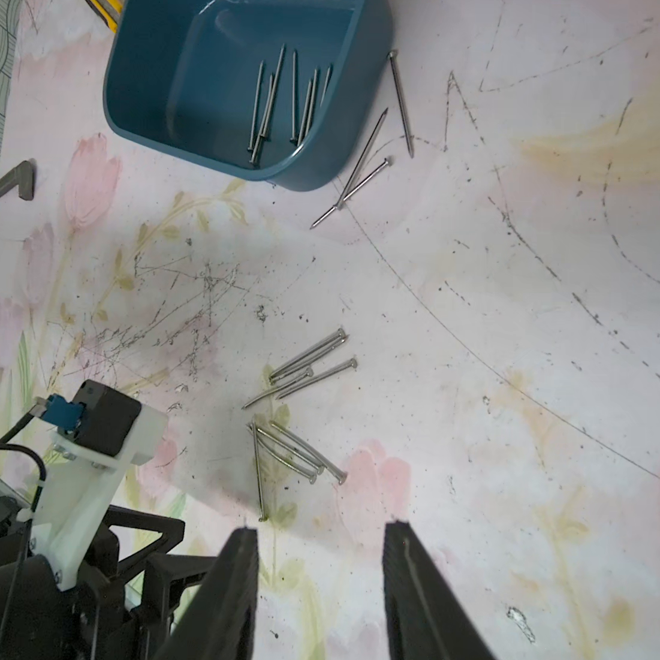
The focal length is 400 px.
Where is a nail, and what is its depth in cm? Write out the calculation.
Pixel: (395, 49)
Endpoints: (392, 50), (411, 157)
Apparent size = sqrt((411 - 392)^2 + (157 - 50)^2) = 109 px
Physical size ≈ 7.6 cm
Distance = focal length * physical size / apparent size = 400 * 7.6 / 109 = 27.9 cm
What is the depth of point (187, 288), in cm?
38.0
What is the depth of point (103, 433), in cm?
22.0
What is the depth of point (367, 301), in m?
0.286
